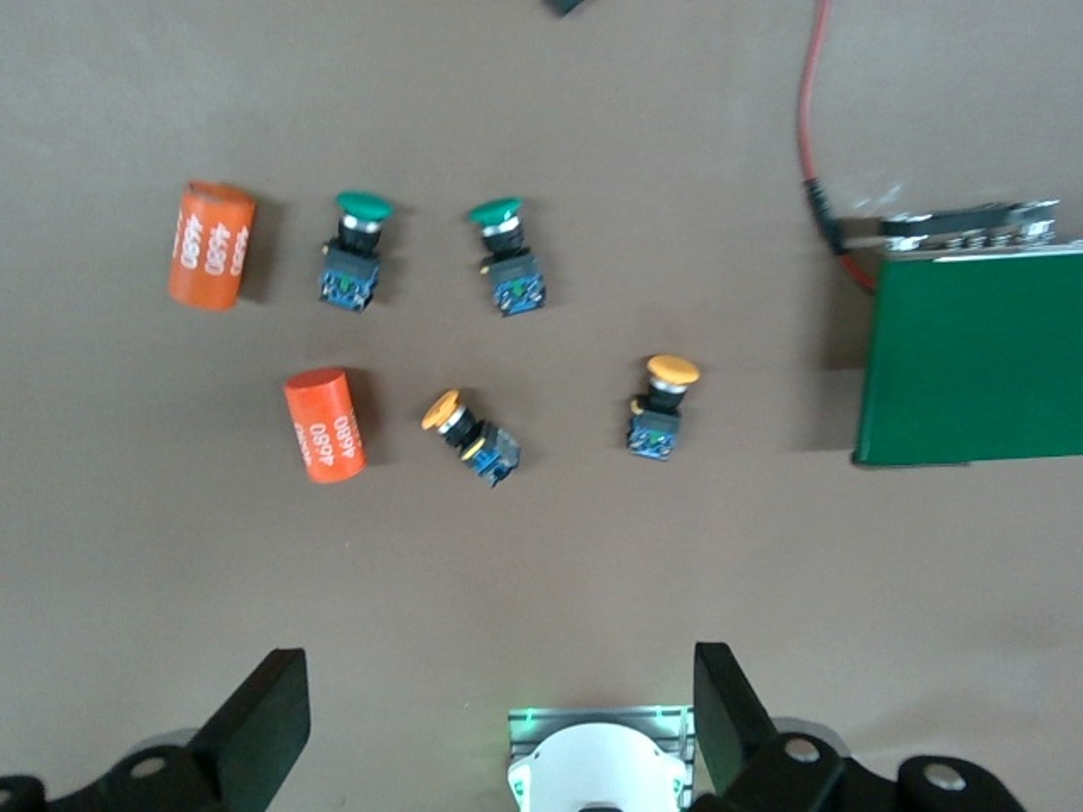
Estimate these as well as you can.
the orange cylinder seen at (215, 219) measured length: 3 inches
